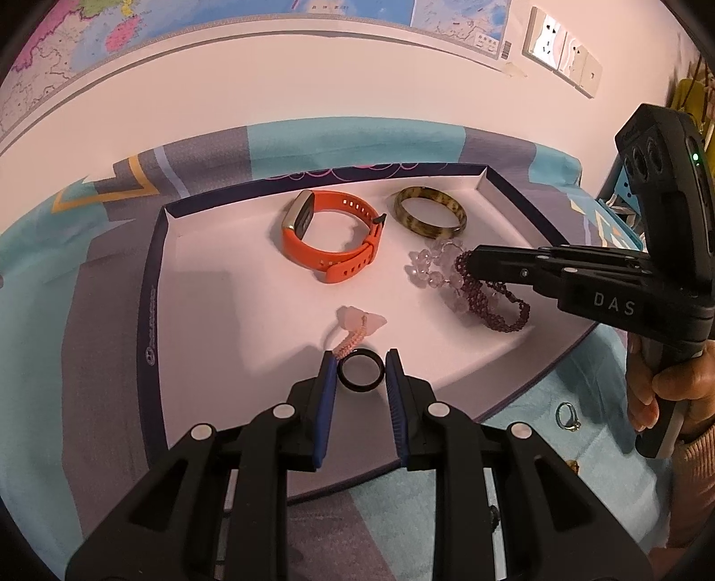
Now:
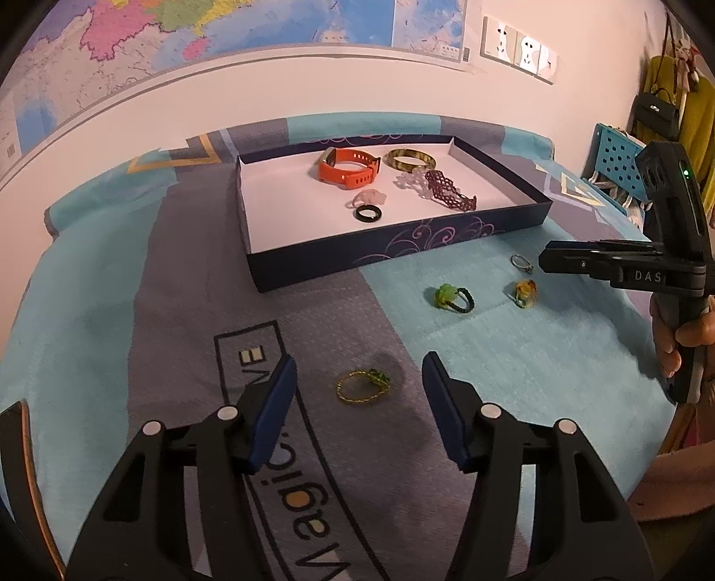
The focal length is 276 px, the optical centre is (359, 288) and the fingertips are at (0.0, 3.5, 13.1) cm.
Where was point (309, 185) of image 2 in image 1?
[269, 261]
